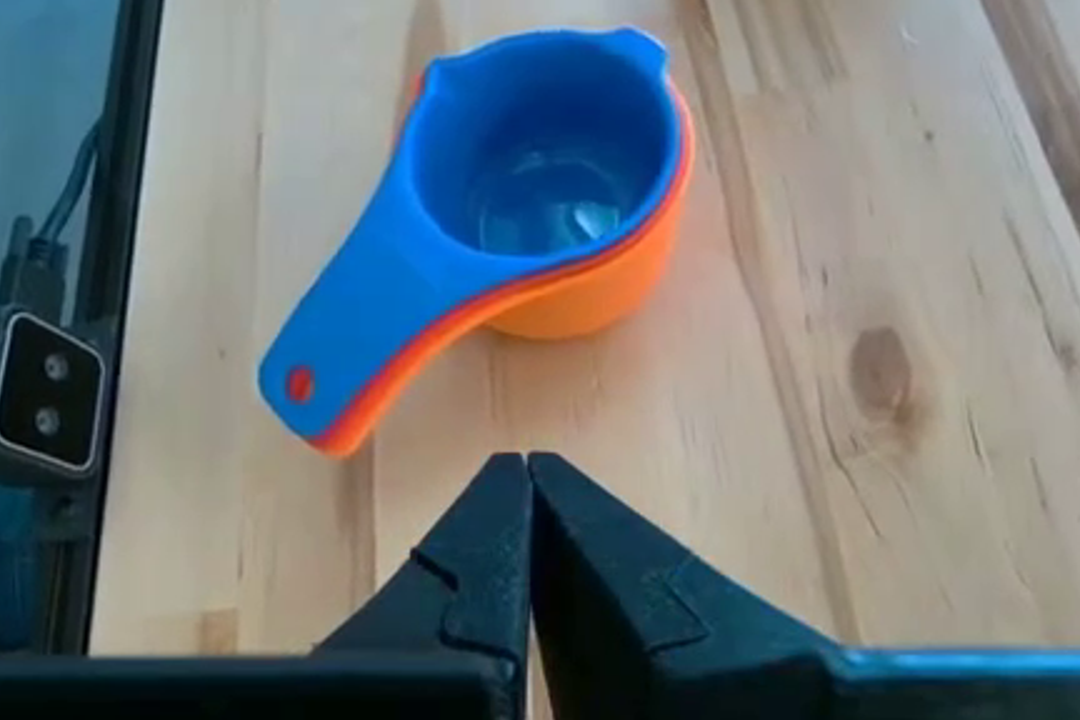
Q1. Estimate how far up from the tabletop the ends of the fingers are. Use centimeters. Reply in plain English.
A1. To bring its tips level with the tabletop, the hand must descend 13.6 centimetres.

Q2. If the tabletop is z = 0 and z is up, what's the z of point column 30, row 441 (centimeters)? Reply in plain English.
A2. Point column 30, row 441 is 3.9 centimetres above the tabletop.

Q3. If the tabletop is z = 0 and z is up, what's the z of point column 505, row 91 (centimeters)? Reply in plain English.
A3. Relative to the tabletop, the height of point column 505, row 91 is 4.7 centimetres.

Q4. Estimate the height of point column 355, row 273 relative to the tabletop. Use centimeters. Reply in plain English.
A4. Point column 355, row 273 is 5.8 centimetres above the tabletop.

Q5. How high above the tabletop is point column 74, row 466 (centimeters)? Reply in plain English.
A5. Point column 74, row 466 is 2.0 centimetres above the tabletop.

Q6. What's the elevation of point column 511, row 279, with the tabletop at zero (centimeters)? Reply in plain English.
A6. Relative to the tabletop, the height of point column 511, row 279 is 5.9 centimetres.

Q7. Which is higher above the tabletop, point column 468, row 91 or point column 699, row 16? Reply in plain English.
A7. Of point column 468, row 91 and point column 699, row 16, point column 468, row 91 is higher.

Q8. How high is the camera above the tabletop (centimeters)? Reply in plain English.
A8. The camera is 24.4 centimetres above the tabletop.

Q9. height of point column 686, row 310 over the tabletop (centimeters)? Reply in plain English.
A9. Relative to the tabletop, the height of point column 686, row 310 is 0.0 centimetres.

